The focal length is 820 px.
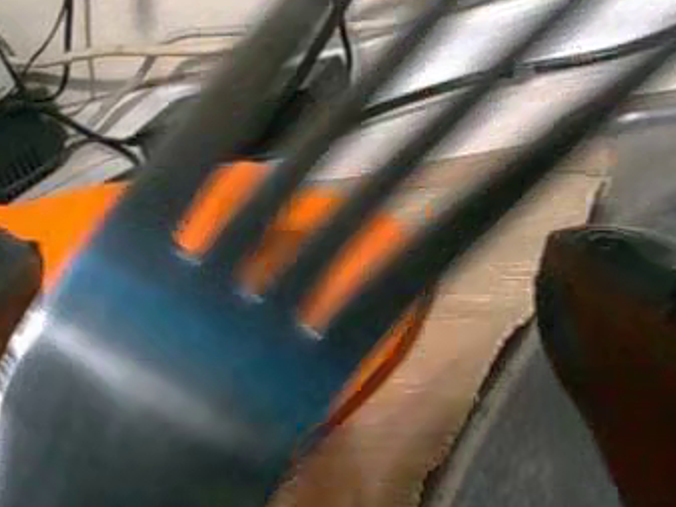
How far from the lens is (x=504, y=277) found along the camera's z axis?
24.6 cm

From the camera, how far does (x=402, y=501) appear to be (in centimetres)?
18.5

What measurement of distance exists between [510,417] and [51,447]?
0.473 feet

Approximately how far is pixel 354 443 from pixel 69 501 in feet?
0.38

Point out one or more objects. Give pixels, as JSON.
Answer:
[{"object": "silver metal fork", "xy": [195, 321]}]

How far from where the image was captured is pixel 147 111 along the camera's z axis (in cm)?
56.3

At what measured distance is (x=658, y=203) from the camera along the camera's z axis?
0.916ft

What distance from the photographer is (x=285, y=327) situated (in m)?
0.10

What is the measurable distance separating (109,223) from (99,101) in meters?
0.53

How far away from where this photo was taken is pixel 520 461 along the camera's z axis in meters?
0.22

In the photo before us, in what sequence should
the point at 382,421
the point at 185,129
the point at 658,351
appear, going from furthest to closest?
the point at 382,421, the point at 185,129, the point at 658,351

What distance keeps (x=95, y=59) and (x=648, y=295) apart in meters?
0.55

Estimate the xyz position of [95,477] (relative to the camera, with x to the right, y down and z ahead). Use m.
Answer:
(-0.029, 0.027, 0.097)

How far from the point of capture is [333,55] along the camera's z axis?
0.44 meters

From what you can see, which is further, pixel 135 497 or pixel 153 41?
pixel 153 41

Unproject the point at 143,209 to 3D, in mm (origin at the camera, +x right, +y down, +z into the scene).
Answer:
(-26, -6, 103)

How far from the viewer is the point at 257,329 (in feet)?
0.34

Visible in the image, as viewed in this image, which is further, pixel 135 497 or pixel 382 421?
pixel 382 421
